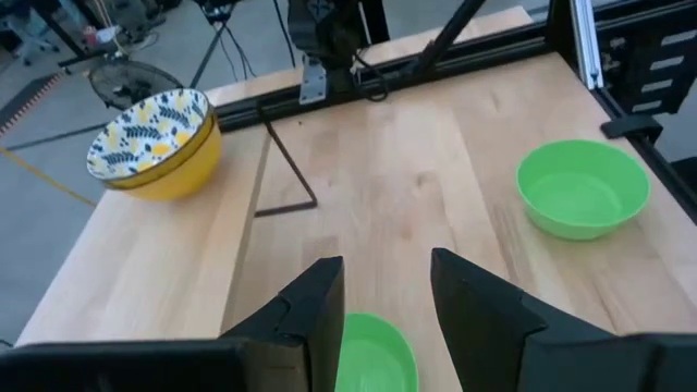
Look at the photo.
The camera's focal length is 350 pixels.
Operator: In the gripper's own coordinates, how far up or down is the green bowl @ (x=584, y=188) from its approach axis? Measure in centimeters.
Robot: down: 6.7 centimeters
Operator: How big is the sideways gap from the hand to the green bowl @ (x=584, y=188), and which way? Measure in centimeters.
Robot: right: 25.1 centimeters
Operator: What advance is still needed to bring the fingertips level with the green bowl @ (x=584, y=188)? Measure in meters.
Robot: around 0.279 meters
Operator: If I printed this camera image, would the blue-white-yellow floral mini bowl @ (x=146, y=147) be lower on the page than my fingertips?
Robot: no
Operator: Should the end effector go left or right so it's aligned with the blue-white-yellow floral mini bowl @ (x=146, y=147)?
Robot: left
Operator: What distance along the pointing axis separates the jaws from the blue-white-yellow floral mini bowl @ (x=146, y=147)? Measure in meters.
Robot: around 0.259 meters
